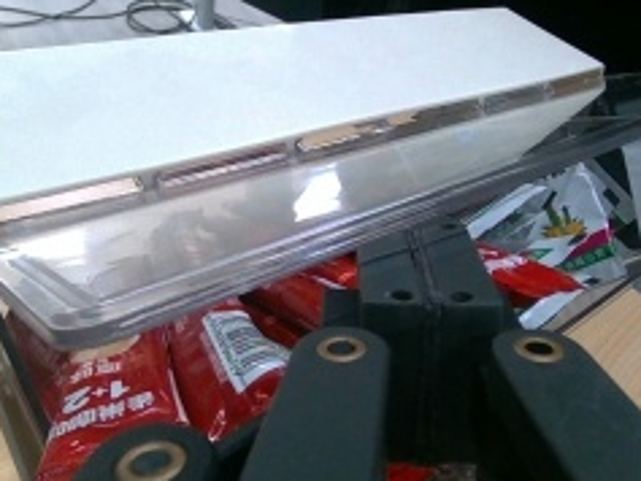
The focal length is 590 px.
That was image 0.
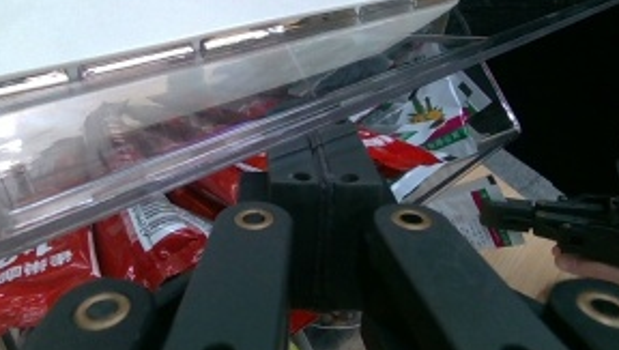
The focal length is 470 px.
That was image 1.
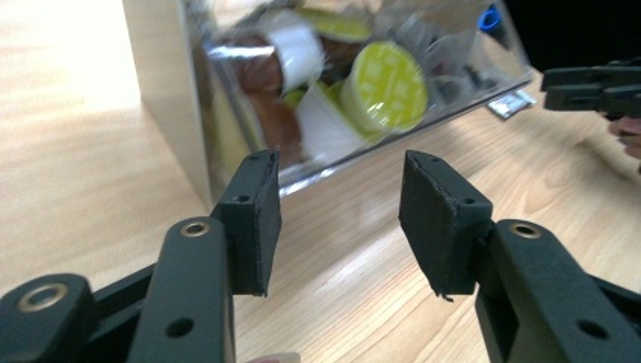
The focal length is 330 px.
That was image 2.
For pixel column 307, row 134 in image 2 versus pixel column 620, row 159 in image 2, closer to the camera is pixel column 307, row 134 in image 2.
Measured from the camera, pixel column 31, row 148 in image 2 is 208 mm away.
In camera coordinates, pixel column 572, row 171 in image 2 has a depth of 354 mm.
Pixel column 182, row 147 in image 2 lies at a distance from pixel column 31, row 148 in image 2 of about 96 mm.
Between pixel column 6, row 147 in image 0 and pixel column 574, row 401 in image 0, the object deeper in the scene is pixel column 6, row 147 in image 0.
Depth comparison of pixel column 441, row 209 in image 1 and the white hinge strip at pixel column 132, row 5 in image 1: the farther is pixel column 441, row 209 in image 1.
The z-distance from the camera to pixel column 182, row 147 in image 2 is 212 mm.
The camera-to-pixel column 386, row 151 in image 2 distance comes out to 295 mm.
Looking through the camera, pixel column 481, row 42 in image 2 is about 288 mm away.
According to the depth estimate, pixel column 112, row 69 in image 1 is 144 mm from the camera.
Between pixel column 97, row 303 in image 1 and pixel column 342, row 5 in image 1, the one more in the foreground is pixel column 97, row 303 in image 1.
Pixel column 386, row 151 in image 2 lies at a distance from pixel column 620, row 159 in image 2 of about 323 mm.
